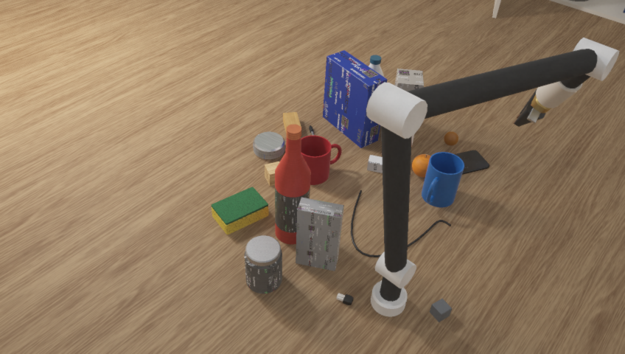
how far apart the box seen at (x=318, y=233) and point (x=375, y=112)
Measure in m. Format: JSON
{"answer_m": 0.46}
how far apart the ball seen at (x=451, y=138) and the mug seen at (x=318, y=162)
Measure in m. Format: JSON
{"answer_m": 0.41}
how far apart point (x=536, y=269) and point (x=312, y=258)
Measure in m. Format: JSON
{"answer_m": 0.50}
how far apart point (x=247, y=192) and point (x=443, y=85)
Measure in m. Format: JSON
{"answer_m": 0.67}
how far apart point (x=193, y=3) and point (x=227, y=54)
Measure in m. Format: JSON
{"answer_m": 0.42}
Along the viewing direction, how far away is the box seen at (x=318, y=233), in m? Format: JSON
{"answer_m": 1.13}
